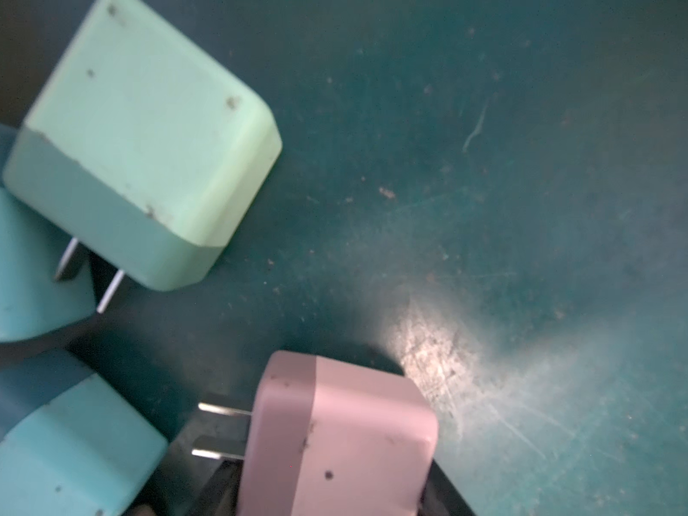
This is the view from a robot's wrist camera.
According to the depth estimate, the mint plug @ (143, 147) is 2.3 inches from the camera.
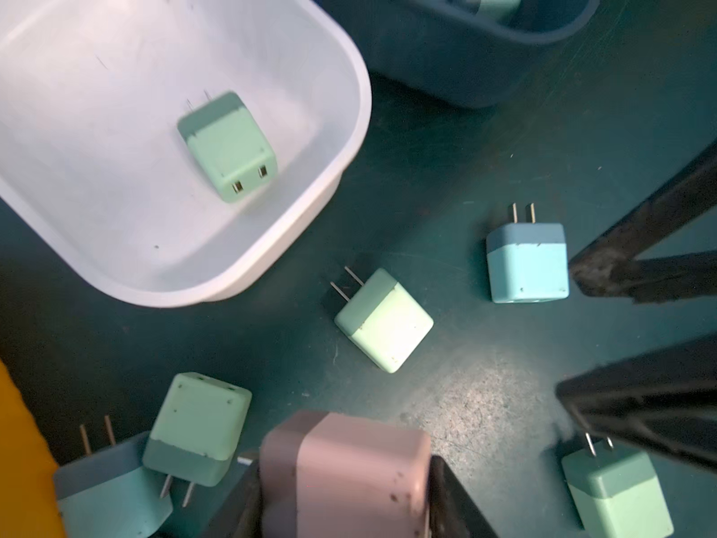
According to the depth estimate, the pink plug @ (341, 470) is 2.4 inches from the camera.
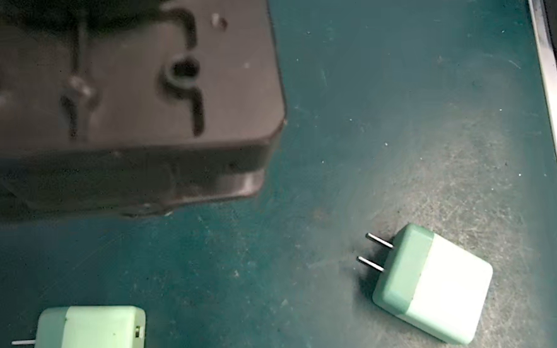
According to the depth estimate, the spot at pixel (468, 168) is 9.9 inches from the camera.
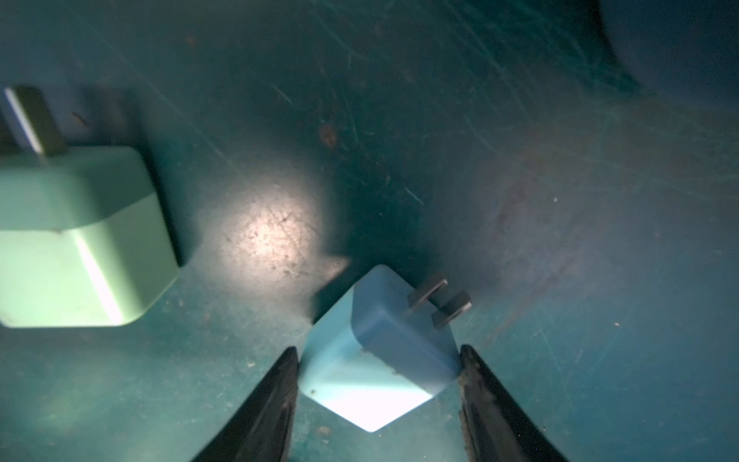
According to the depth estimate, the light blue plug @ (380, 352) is 3.0 inches from the camera.
